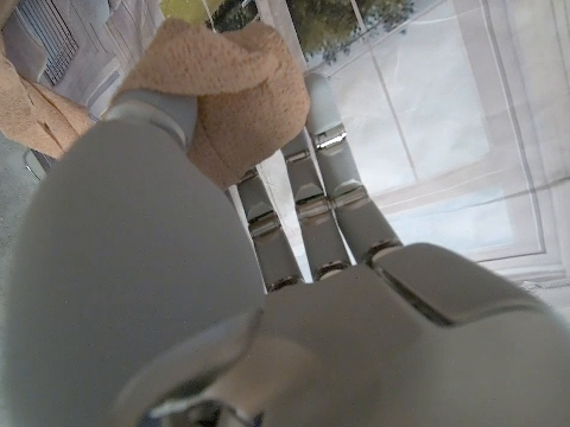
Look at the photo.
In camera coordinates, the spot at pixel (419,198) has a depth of 14.6 inches.
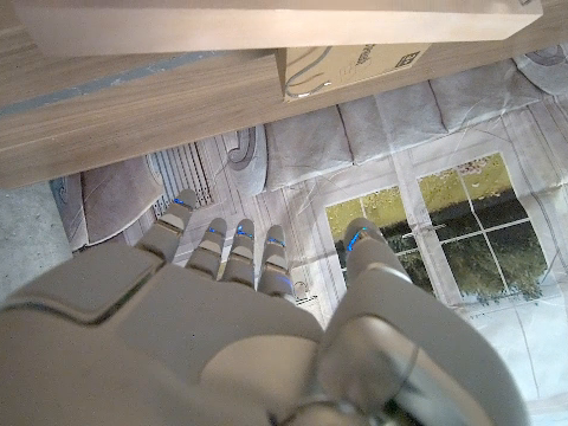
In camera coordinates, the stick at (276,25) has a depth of 6.0 inches.
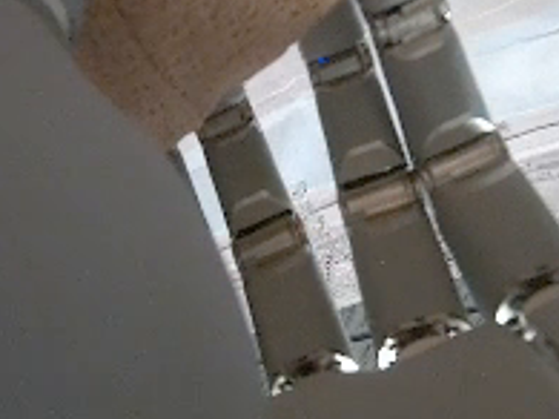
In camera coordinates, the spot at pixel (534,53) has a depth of 16.6 inches.
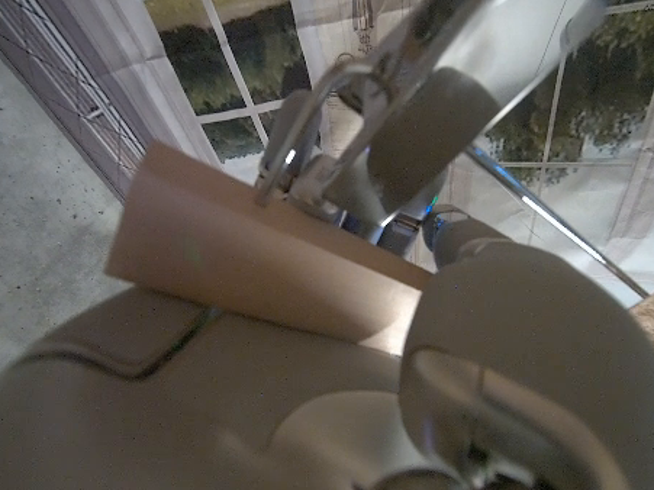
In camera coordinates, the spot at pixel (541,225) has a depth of 15.4 inches.
